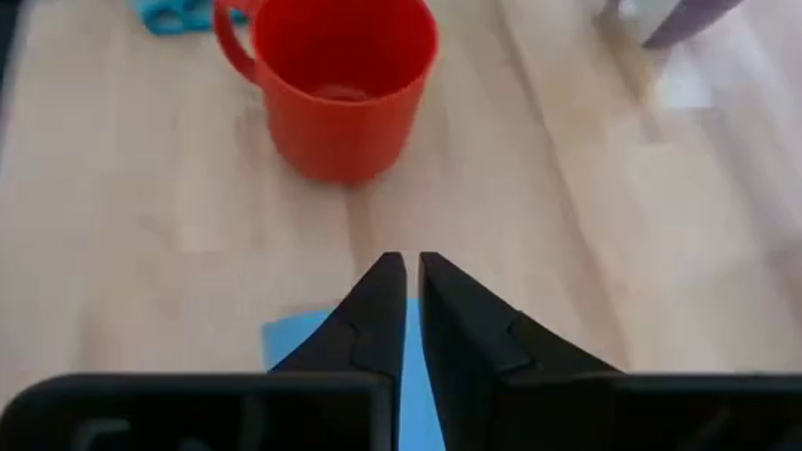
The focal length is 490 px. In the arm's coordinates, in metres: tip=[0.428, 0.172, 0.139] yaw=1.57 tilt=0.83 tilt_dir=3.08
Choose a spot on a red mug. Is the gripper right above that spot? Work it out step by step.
Red mug: pixel (342, 21)
Spot straight below the gripper: (370, 361)
Offset right in the picture ~ -0.020 m
Offset up in the picture ~ 0.166 m
Picture right, in the arm's axes = (cos(yaw), sin(yaw)) = (cos(1.57), sin(1.57)) = (0.001, 1.000)
Picture up, in the arm's axes = (-sin(yaw), cos(yaw)) = (-1.000, 0.001)
Move = offset right * picture right + offset up * picture up = -0.020 * (0.001, 1.000) + 0.166 * (-1.000, 0.001) = (-0.166, -0.020) m
Target = tip + move = (0.428, 0.172) + (-0.166, -0.020) = (0.262, 0.152) m
Distance to move = sqrt((-0.166)**2 + (-0.020)**2) = 0.167 m
Lined up (within 0.02 m)? 0.167 >= 0.02, so no
